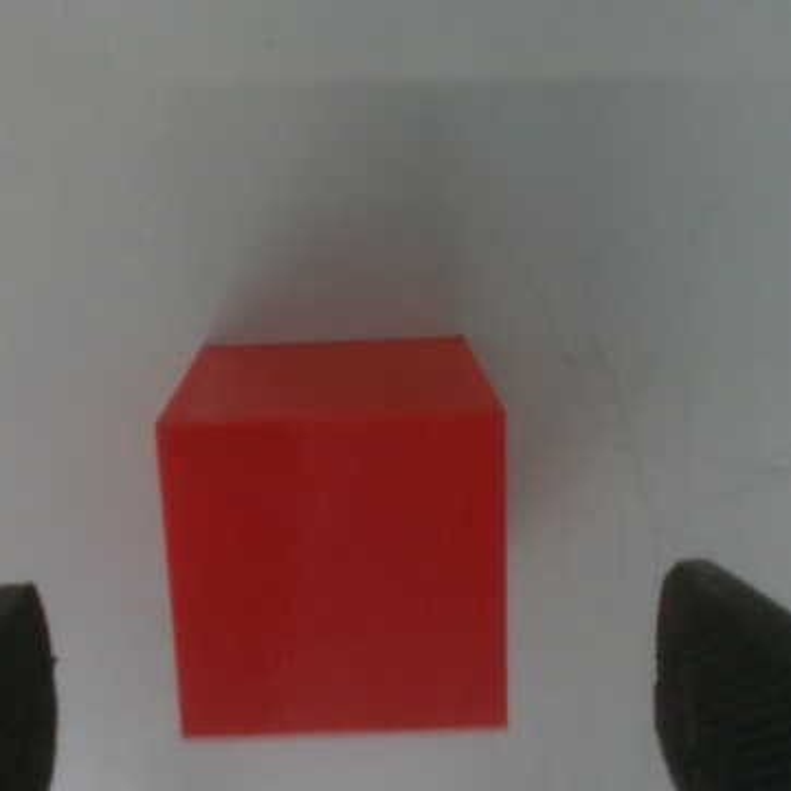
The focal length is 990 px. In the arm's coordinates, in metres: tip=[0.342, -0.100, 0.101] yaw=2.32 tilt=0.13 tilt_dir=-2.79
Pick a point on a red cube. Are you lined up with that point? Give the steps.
Red cube: pixel (332, 539)
Where the gripper would land: (350, 566)
Error right in the picture ~ -0.002 m
Error up in the picture ~ 0.003 m
Picture right, in the arm's axes = (cos(yaw), sin(yaw)) = (cos(2.32), sin(2.32)) = (-0.681, 0.732)
Picture up, in the arm's axes = (-sin(yaw), cos(yaw)) = (-0.732, -0.681)
Move = error right * picture right + error up * picture up = -0.002 * (-0.681, 0.732) + 0.003 * (-0.732, -0.681) = (-0.001, -0.004) m
Target = tip + move = (0.342, -0.100) + (-0.001, -0.004) = (0.341, -0.104) m
Distance to move = sqrt((-0.001)**2 + (-0.004)**2) = 0.004 m
Lined up (within 0.02 m)? 0.004 < 0.02, so yes
